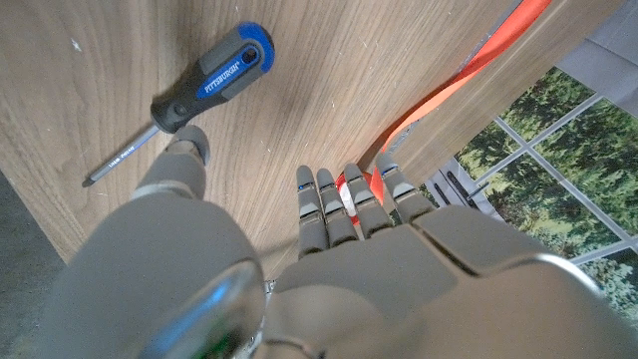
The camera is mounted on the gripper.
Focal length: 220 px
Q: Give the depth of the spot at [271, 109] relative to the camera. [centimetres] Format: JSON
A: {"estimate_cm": 24.4}
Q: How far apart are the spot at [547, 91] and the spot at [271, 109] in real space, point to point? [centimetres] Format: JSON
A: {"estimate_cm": 54.5}
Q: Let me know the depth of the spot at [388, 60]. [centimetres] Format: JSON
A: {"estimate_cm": 25.6}
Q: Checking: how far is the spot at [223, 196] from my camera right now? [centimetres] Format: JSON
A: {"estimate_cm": 32.8}
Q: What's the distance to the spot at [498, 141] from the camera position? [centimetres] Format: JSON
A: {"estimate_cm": 49.4}
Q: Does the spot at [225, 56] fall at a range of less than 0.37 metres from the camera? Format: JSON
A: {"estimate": true}
